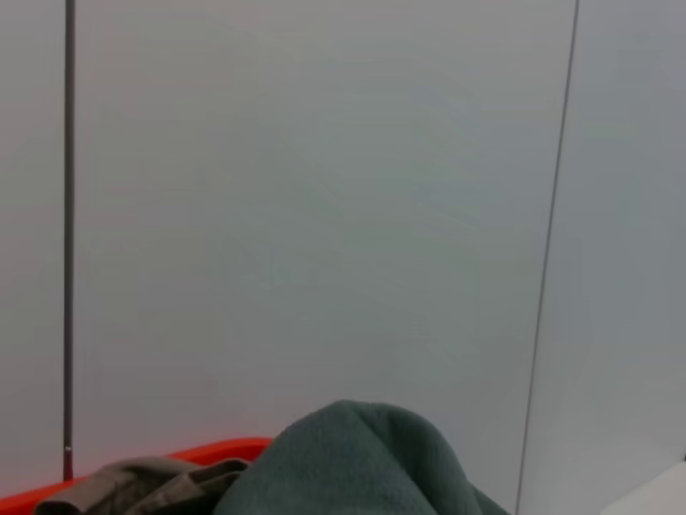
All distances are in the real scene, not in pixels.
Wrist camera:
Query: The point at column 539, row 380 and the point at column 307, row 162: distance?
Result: Around 0.338 metres.
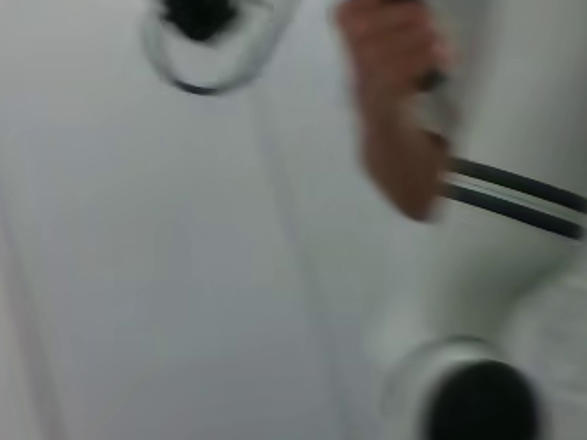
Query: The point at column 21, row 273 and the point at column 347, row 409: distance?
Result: Around 0.498 metres.
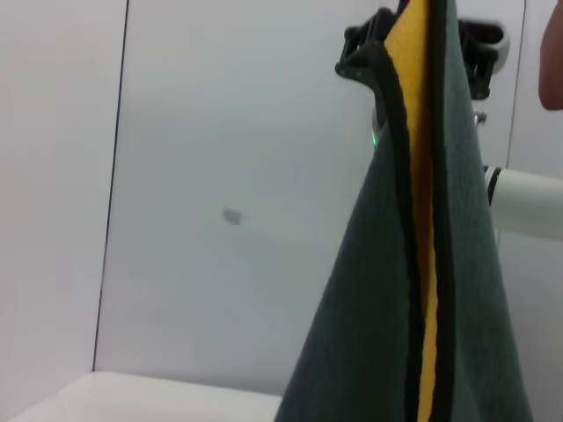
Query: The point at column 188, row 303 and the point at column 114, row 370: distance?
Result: Around 0.153 metres.
